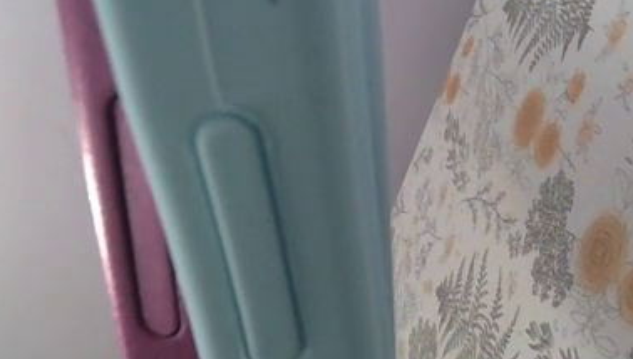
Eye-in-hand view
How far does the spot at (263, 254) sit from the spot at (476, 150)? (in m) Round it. Around 0.52 m.
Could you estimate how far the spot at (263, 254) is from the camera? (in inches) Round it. Maybe 2 in.
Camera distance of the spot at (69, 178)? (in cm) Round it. The camera is 78 cm from the spot at (69, 178).
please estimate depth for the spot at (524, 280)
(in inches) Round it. The depth is 17 in.
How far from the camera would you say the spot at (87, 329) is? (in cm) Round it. Maybe 88 cm.
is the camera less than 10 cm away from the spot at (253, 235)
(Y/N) Y.
